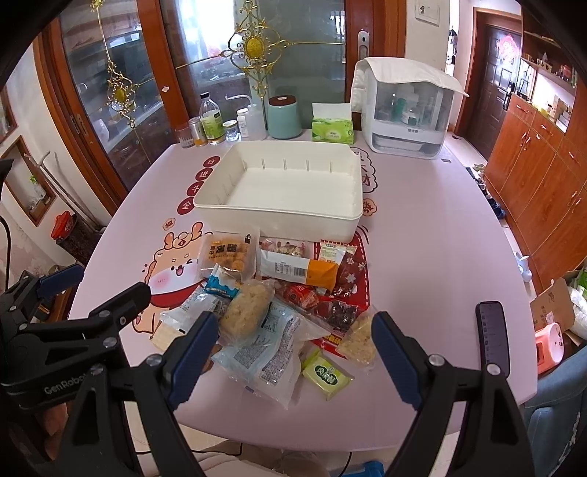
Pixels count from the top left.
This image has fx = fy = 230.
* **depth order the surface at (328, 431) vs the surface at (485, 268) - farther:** the surface at (485, 268)
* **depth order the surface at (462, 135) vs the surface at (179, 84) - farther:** the surface at (462, 135)
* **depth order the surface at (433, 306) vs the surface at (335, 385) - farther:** the surface at (433, 306)
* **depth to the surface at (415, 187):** 51 cm
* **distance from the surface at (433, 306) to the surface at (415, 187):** 32 cm
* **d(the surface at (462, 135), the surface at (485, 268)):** 312 cm
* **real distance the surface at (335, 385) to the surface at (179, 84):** 99 cm
